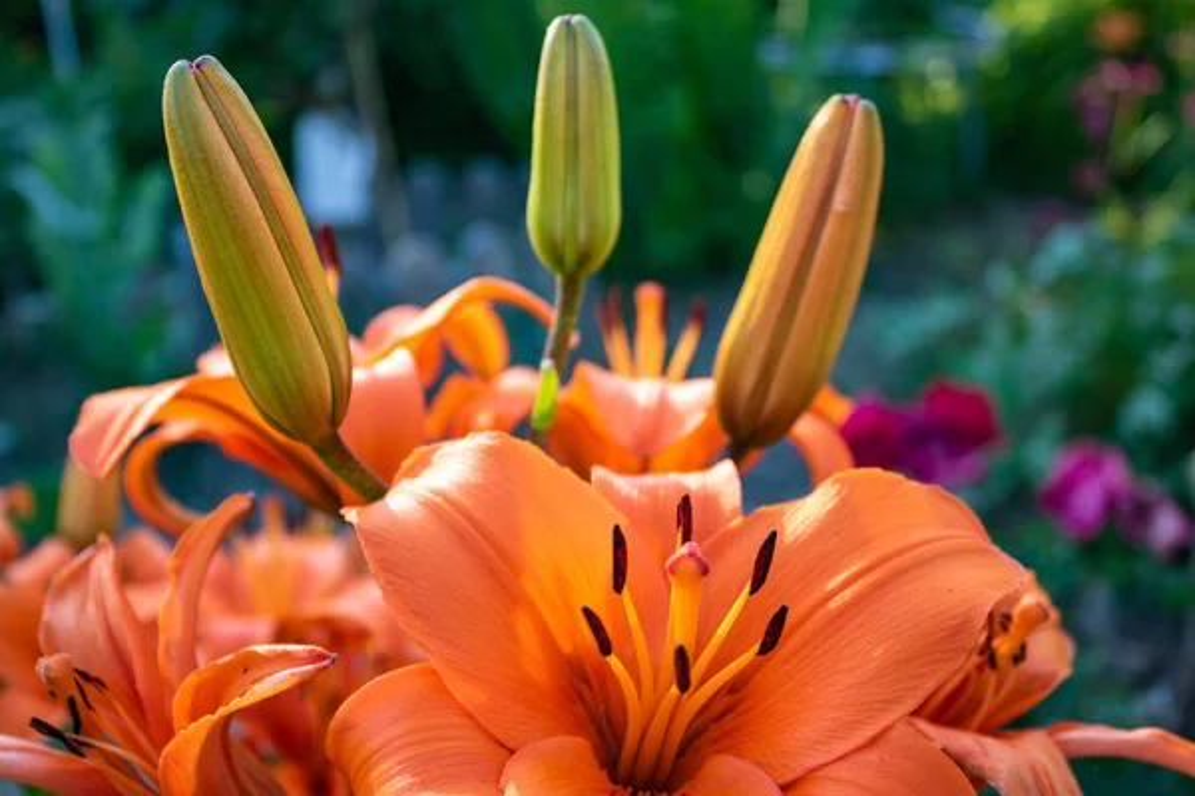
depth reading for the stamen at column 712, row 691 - 37.6 cm.
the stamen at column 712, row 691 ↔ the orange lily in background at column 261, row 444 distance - 12.9 cm.
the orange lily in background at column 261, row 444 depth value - 43.4 cm.
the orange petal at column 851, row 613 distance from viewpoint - 37.3 cm.
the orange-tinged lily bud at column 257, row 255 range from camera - 37.2 cm.
